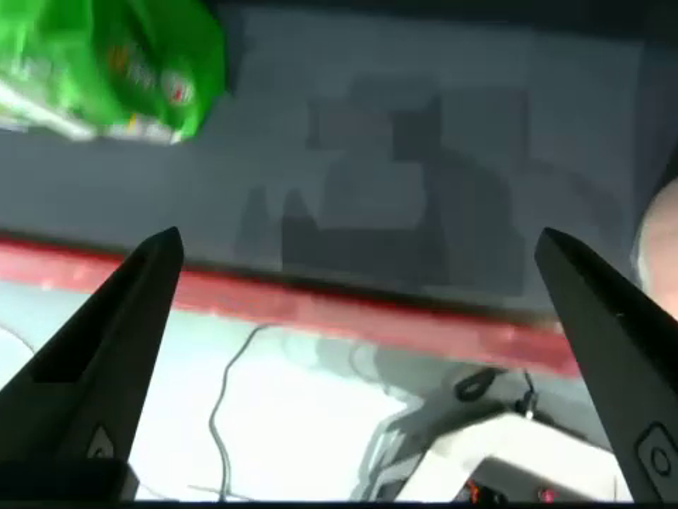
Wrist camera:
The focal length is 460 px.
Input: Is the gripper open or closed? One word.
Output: Open
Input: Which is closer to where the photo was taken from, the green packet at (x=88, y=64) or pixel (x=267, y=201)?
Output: the green packet at (x=88, y=64)
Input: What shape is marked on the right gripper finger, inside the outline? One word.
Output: Circle
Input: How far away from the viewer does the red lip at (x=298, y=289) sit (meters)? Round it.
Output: 0.22 meters
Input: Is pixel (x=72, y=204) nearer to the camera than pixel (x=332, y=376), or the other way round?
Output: pixel (x=72, y=204)
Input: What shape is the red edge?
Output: It is a long, straight, narrow strip.
